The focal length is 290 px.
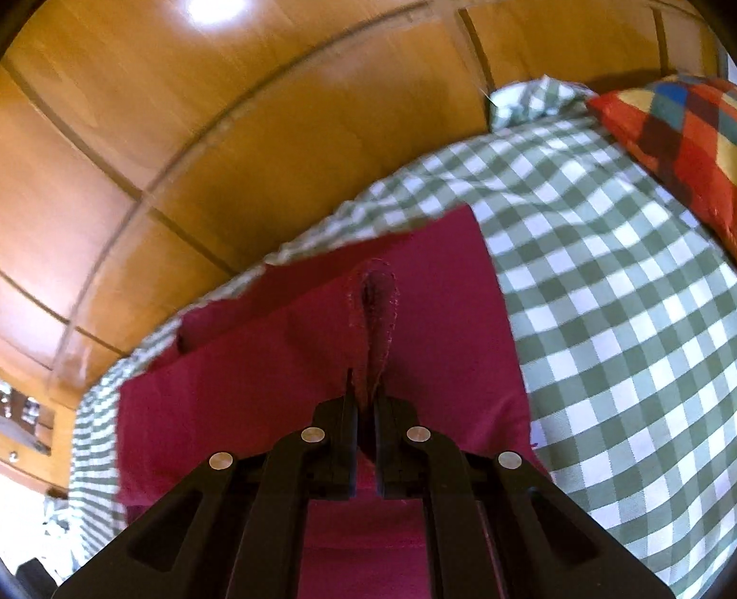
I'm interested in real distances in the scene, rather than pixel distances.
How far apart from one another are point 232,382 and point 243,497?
0.463 ft

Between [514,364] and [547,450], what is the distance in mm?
48

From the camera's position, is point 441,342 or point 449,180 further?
point 449,180

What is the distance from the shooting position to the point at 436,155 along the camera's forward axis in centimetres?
24.4

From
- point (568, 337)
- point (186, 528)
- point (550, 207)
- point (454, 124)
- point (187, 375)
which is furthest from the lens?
point (454, 124)

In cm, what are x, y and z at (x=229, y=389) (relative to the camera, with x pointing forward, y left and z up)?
(18.7, 10.0, -6.4)

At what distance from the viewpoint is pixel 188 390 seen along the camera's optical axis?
20.8 cm

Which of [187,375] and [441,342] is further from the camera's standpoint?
[187,375]

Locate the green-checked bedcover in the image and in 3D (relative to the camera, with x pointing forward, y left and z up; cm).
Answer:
(603, 321), at (12.1, -12.7, -1.1)

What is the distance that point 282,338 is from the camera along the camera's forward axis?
0.183 meters

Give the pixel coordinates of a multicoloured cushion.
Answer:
(684, 130)

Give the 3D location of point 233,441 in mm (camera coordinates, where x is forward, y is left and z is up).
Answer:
(167, 91, -96)

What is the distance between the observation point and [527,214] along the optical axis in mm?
173

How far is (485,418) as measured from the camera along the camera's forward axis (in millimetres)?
113

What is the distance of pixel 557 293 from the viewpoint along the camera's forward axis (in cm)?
14.1

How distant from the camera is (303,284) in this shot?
0.721 ft

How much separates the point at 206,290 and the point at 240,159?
0.213 meters

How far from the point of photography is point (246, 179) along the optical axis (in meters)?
0.281

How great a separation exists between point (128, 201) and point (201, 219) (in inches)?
4.11
